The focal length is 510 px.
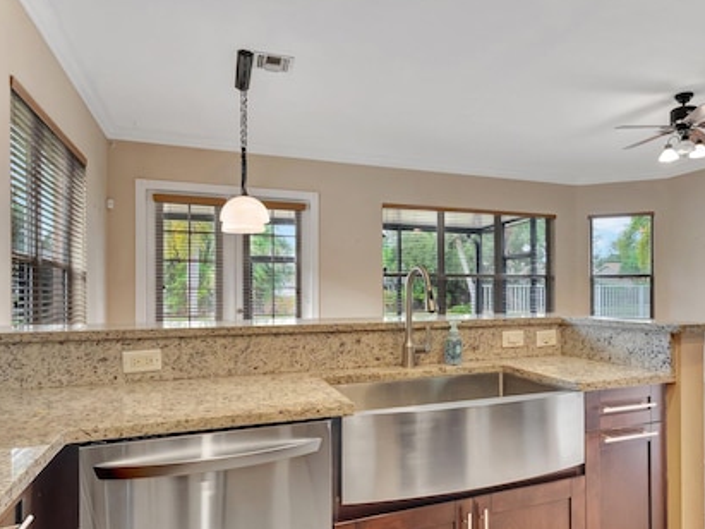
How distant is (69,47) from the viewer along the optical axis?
140 inches

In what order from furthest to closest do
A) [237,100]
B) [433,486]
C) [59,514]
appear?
[237,100] → [433,486] → [59,514]

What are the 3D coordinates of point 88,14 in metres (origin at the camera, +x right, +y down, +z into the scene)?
(-1.44, -1.38, 3.19)

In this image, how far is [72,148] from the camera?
152 inches

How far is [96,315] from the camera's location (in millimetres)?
4645

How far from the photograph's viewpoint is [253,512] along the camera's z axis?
1.35 metres

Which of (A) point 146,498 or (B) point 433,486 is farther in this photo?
(B) point 433,486

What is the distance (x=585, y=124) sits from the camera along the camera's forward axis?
471 centimetres

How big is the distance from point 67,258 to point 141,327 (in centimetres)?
228

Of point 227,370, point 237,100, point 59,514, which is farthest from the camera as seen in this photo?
point 237,100

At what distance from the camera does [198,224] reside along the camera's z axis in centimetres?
547

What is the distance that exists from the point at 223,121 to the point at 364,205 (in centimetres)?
173

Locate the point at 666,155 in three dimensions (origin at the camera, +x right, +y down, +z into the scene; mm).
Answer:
(2661, -927, 4102)

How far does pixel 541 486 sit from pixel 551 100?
136 inches

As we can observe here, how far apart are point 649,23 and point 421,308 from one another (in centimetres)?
412

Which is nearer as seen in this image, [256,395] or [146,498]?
[146,498]

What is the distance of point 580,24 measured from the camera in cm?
298

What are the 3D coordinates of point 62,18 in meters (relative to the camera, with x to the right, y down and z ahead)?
(-1.59, -1.36, 3.22)

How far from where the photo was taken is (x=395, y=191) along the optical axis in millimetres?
6064

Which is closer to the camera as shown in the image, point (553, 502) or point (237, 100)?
point (553, 502)

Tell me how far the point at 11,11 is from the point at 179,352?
1984 millimetres

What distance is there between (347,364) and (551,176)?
545 centimetres

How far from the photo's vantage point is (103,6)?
309cm
